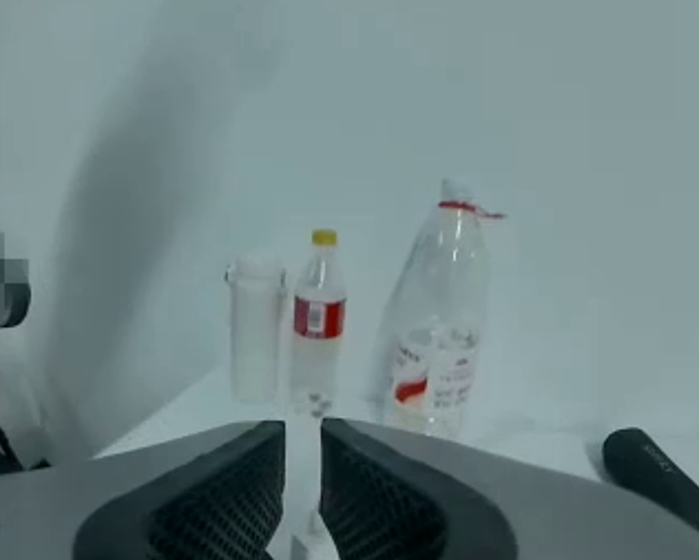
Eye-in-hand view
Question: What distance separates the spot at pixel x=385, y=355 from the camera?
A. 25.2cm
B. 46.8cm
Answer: B

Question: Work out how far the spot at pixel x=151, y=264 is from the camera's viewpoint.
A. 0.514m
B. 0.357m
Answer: A

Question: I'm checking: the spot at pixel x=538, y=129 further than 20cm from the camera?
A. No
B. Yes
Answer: B

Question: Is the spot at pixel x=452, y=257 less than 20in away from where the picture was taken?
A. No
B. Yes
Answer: B

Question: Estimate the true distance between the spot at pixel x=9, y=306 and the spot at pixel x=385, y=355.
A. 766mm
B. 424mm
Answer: B

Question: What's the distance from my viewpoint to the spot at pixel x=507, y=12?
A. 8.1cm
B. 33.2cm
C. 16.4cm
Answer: B

